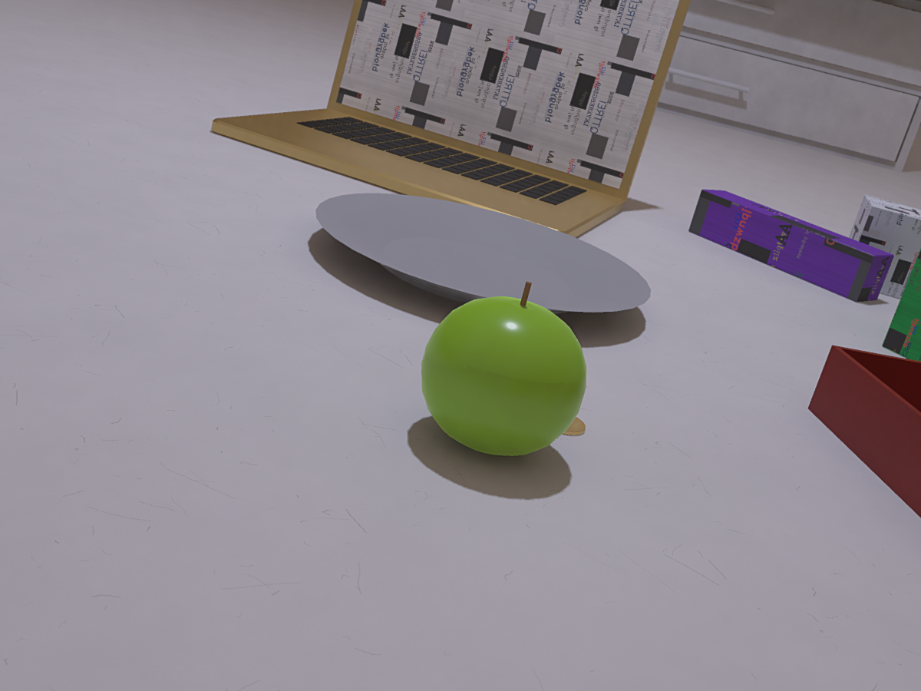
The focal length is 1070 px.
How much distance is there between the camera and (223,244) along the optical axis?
0.65 m

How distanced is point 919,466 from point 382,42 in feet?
2.48

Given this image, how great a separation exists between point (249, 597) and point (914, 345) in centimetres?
60.2

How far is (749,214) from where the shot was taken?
38.68 inches

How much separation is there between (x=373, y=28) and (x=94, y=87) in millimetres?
287

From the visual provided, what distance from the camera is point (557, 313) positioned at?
0.68m

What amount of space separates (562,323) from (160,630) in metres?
0.21

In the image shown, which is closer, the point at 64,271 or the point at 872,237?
the point at 64,271

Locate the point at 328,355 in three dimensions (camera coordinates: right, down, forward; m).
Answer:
(-0.065, 0.005, 0.523)

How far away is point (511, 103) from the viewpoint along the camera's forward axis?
1.07 m

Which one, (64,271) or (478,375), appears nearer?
(478,375)

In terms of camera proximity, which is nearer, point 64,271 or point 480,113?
point 64,271

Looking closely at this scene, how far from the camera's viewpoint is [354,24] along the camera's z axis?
1.11 metres

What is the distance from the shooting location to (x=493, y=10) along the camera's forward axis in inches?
41.81

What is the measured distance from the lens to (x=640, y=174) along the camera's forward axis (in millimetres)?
1295

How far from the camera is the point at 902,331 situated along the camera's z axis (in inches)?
30.78

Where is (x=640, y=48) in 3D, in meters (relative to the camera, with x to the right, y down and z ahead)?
(0.172, -0.284, 1.021)
